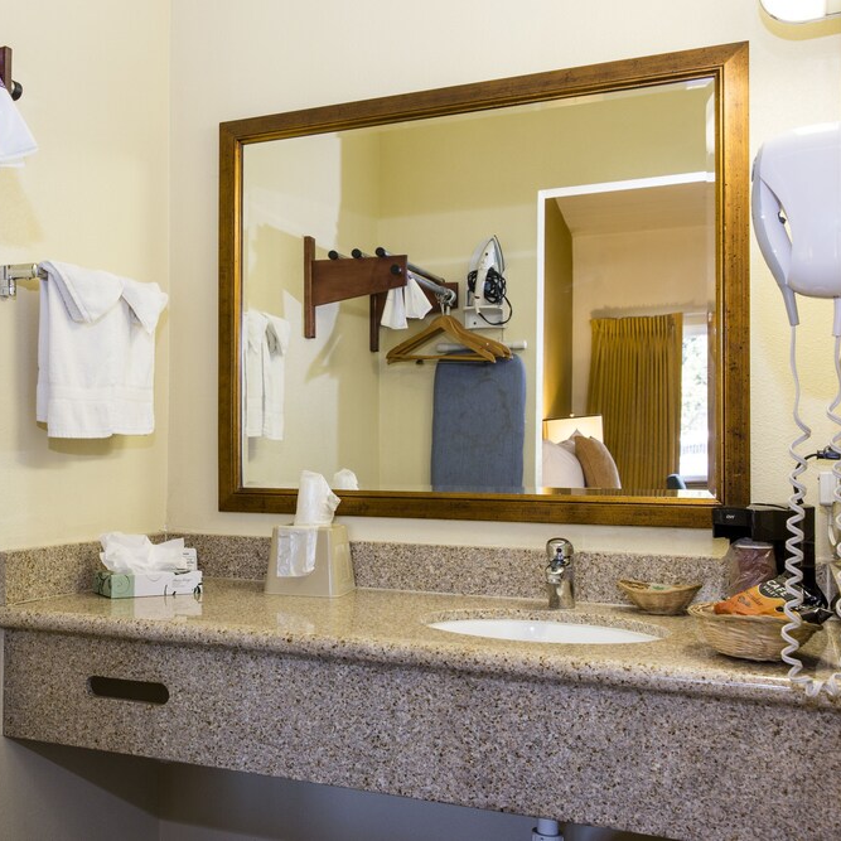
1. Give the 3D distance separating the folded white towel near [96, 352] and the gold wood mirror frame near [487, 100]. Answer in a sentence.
A straight line from the folded white towel near [96, 352] to the gold wood mirror frame near [487, 100] would be 0.98 meters long.
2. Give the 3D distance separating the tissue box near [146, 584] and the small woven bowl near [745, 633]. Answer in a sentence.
A straight line from the tissue box near [146, 584] to the small woven bowl near [745, 633] would be 1.19 meters long.
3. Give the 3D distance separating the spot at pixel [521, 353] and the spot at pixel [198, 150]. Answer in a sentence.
A straight line from the spot at pixel [521, 353] to the spot at pixel [198, 150] would be 0.92 meters long.
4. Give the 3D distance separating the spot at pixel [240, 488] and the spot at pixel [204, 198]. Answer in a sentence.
A straight line from the spot at pixel [240, 488] to the spot at pixel [204, 198] would be 0.68 meters long.
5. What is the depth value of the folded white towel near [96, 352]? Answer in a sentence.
The folded white towel near [96, 352] sits 2.80 meters from the camera.
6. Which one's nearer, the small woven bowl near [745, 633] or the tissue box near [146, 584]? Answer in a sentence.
The small woven bowl near [745, 633] and the tissue box near [146, 584] differ in depth, and the closer of them is the small woven bowl.
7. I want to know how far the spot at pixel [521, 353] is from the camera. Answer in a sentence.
The camera depth at the spot at pixel [521, 353] is 2.93 meters.
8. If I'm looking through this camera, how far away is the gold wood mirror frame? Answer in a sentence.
Along the camera's viewing axis, the gold wood mirror frame is 2.97 meters out.
